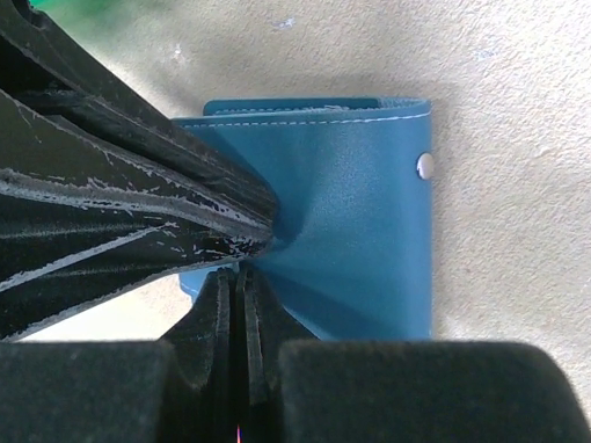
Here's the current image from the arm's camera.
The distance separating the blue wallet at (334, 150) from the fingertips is 4.5 centimeters.
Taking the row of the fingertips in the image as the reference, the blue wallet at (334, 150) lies above it.
